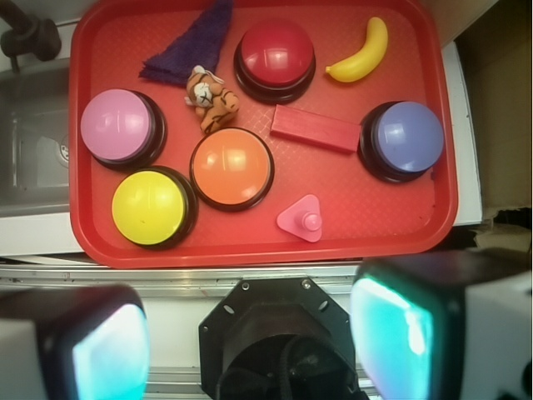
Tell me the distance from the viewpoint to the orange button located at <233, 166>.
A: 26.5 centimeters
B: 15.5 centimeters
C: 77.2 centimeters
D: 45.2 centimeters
A: 26.5 centimeters
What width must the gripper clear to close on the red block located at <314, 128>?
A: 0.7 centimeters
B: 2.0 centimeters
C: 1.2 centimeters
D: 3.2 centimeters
D: 3.2 centimeters
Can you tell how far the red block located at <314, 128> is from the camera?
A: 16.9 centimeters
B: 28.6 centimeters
B: 28.6 centimeters
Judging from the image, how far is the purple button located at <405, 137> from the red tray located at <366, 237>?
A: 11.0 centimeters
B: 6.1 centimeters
A: 11.0 centimeters
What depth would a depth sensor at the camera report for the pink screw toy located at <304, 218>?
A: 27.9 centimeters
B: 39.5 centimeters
A: 27.9 centimeters
